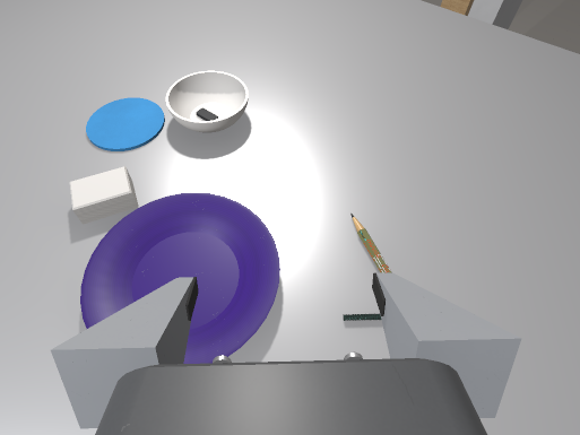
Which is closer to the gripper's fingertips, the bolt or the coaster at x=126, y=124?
the bolt
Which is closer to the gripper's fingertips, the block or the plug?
the block
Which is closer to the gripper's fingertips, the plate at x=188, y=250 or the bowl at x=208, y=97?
the plate
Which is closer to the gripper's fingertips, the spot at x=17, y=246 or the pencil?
the pencil
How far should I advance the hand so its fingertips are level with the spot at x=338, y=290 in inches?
5.0 inches
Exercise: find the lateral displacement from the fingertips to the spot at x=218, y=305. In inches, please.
2.0 inches left
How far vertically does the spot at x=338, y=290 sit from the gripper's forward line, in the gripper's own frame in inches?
4.6 inches down
